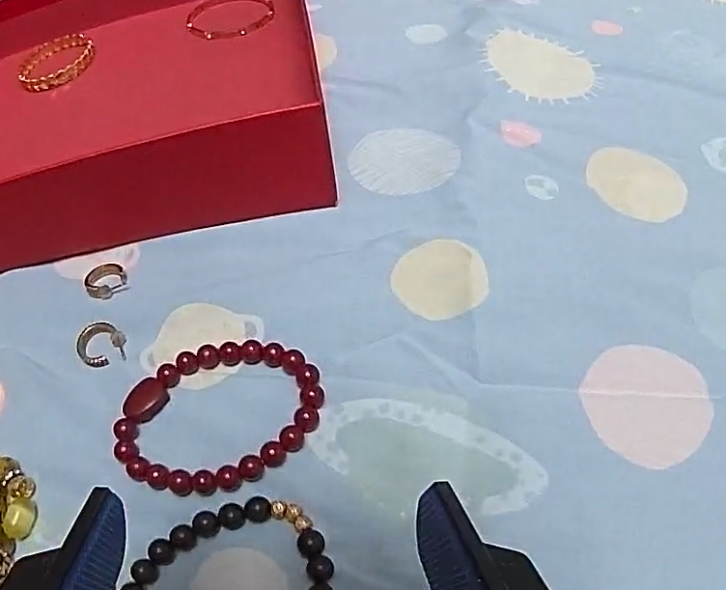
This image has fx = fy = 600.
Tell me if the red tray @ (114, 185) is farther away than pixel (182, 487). Yes.
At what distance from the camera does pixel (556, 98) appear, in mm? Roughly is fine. 277 mm.
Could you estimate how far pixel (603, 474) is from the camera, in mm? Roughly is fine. 167 mm.
